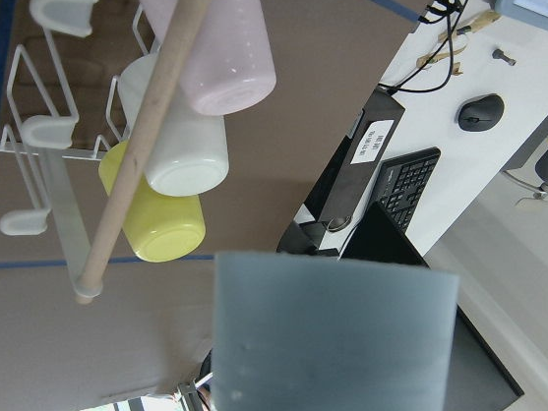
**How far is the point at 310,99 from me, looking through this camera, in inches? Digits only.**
21.0

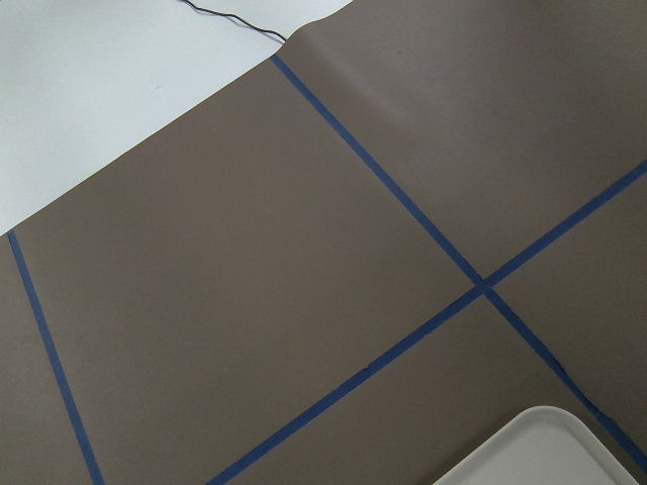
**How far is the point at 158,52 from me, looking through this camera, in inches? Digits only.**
32.2

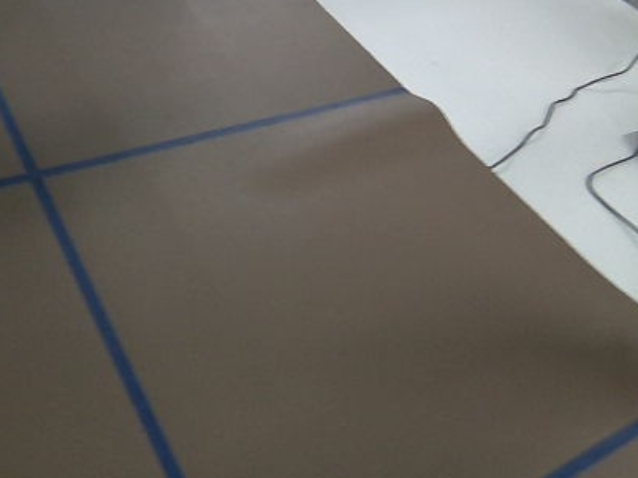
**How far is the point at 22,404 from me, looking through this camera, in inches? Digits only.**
18.4

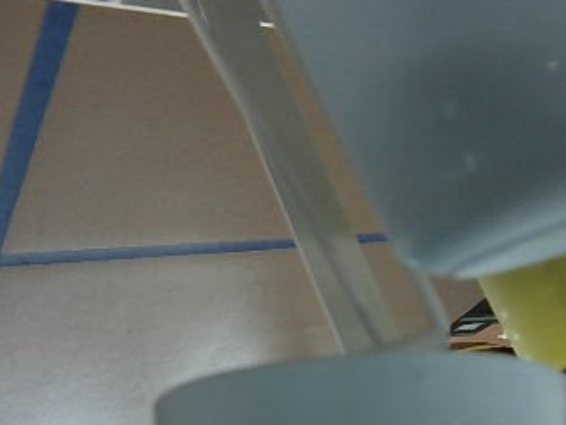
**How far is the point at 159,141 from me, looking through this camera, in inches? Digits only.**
13.0

